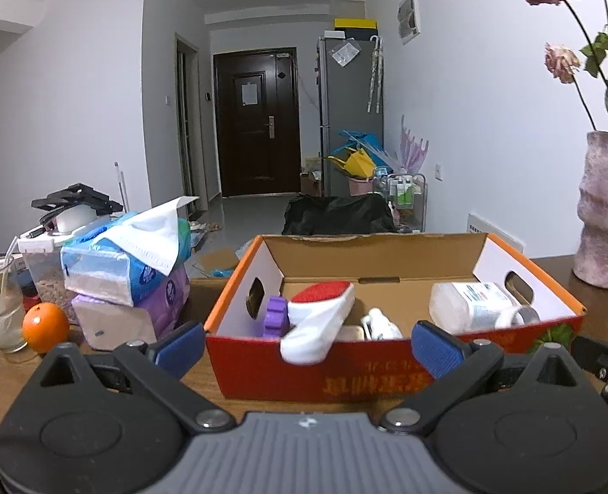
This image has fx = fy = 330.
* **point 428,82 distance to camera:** 5 ft
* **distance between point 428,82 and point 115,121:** 8 ft
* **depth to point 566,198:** 2 ft
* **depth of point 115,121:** 7 ft
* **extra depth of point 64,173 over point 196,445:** 7 ft
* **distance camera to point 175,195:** 10 ft
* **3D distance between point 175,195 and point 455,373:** 11 ft
